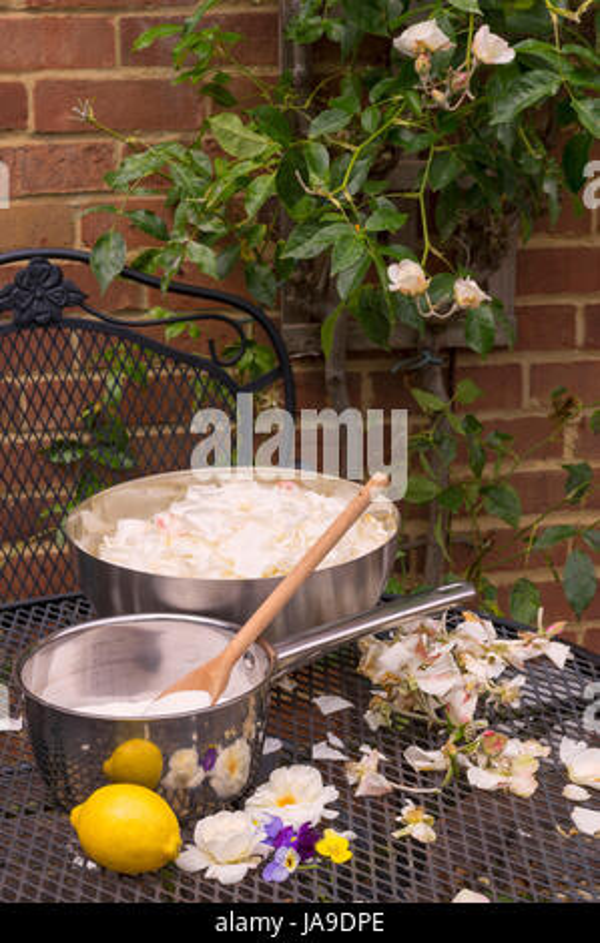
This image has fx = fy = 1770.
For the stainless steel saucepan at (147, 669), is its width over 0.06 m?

Yes.

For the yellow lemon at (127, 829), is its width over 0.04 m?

Yes.

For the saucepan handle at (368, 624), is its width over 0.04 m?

No.

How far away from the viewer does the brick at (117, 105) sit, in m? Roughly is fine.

Somewhere near 2.25 m.

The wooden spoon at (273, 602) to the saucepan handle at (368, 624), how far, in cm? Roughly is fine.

Roughly 10 cm in a straight line.

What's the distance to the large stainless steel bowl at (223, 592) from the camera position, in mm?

1463 mm, roughly.

